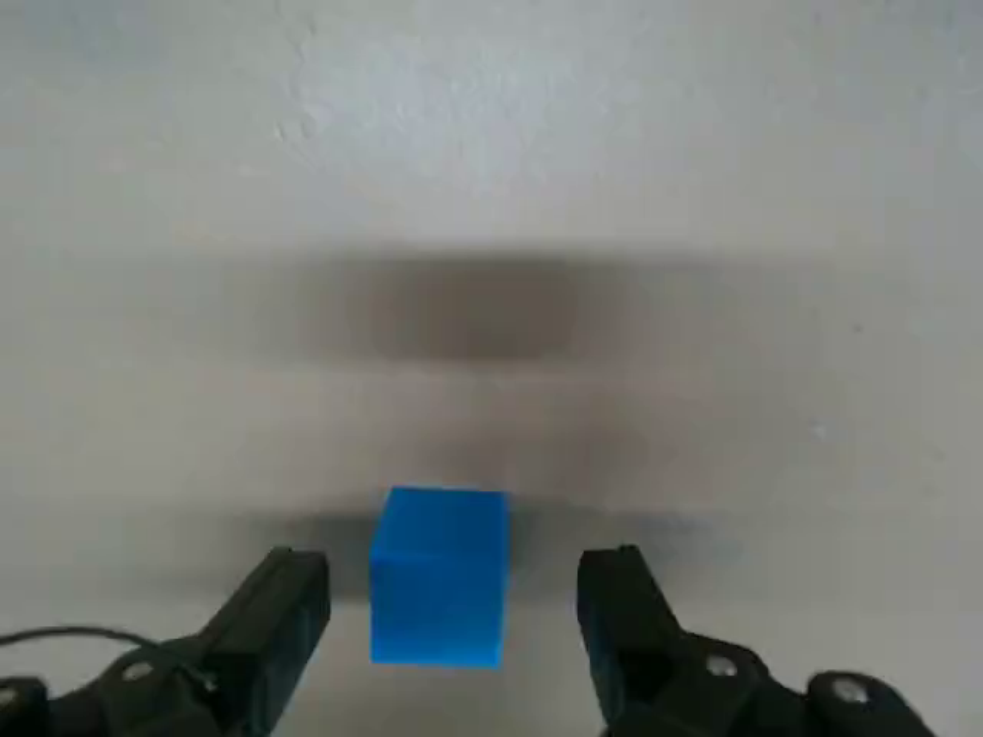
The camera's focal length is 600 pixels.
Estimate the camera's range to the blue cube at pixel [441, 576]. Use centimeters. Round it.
It's 14 cm away.
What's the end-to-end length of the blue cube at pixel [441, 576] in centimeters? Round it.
Maybe 5 cm.
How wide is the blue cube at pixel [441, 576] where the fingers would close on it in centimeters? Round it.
3 cm or so.
